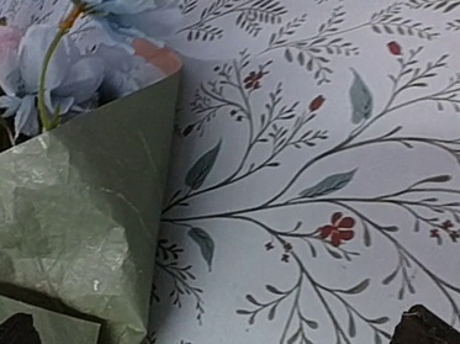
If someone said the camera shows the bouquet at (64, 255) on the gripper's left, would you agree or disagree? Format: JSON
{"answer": "agree"}
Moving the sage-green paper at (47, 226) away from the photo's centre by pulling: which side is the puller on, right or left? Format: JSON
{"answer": "left"}
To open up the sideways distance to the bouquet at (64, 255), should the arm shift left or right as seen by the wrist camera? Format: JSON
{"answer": "right"}
